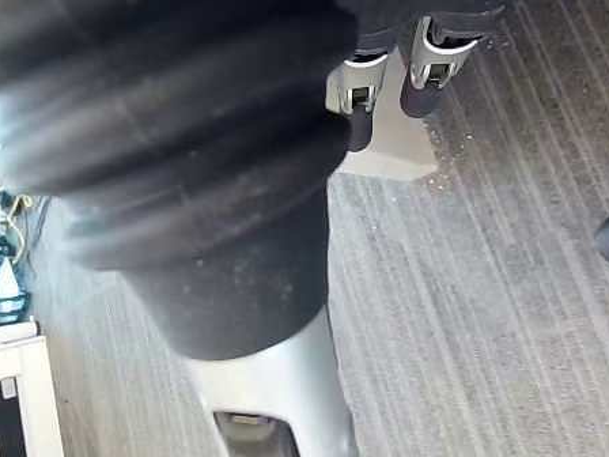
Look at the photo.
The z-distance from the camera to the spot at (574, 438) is 0.54m.
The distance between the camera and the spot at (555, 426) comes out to 0.55m.
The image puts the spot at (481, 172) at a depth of 0.59m.
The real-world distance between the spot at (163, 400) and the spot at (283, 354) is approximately 1.02m.
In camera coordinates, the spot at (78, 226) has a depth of 0.06m.
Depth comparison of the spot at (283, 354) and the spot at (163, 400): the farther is the spot at (163, 400).
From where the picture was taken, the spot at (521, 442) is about 0.57m away.
